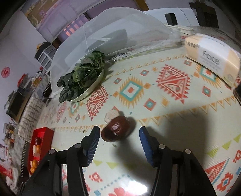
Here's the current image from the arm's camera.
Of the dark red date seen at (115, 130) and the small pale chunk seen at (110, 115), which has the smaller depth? dark red date
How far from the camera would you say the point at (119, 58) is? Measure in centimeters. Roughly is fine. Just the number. 28
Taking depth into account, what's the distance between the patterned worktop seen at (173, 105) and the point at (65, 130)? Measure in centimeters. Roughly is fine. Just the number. 27
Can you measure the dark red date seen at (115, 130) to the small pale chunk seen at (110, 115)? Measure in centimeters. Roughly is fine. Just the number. 3
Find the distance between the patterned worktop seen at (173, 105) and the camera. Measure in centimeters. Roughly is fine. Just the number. 13
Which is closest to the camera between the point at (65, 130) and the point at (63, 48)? point at (65, 130)
